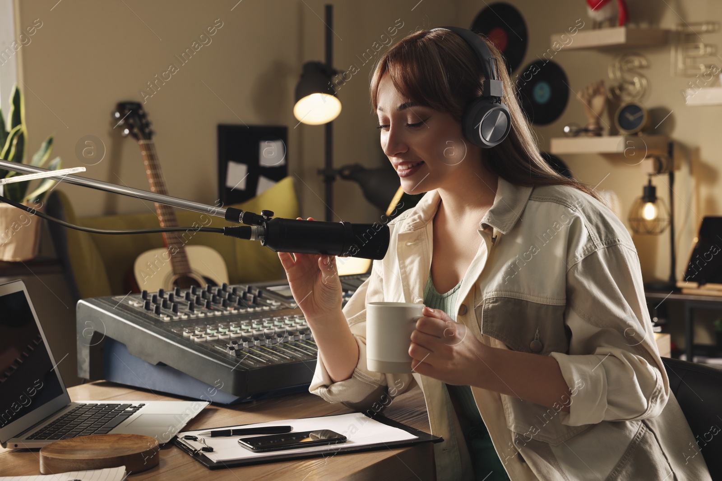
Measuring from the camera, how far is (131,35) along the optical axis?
293 centimetres

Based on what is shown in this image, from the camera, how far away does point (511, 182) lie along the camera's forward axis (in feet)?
4.01

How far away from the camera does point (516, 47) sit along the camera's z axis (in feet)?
14.4

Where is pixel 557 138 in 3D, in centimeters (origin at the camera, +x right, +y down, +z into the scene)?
(124, -65, 427)

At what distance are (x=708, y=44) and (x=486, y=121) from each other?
326cm

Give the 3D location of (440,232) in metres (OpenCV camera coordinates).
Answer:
(0.16, -0.02, 1.35)

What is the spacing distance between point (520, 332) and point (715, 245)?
9.64ft

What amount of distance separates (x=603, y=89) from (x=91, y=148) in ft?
9.31

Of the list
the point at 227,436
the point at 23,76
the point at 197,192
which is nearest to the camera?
the point at 227,436

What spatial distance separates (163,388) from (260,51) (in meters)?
2.59

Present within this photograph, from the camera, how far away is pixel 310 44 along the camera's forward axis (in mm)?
3768

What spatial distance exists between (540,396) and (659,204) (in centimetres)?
329

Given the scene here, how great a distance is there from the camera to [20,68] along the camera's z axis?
259 cm

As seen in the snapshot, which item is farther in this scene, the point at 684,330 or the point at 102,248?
the point at 684,330

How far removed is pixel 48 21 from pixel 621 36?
2874 mm

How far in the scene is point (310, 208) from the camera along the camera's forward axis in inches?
152

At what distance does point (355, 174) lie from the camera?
3.46m

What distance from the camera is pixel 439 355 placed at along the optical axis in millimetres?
912

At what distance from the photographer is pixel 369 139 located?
13.8ft

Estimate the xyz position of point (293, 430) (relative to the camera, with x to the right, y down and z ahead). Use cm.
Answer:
(-10, 29, 104)

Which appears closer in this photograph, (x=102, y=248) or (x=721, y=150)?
(x=102, y=248)

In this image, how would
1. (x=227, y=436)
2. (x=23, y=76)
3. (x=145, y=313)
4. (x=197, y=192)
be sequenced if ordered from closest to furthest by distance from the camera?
(x=227, y=436) → (x=145, y=313) → (x=23, y=76) → (x=197, y=192)

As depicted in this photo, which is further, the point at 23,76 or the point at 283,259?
the point at 23,76
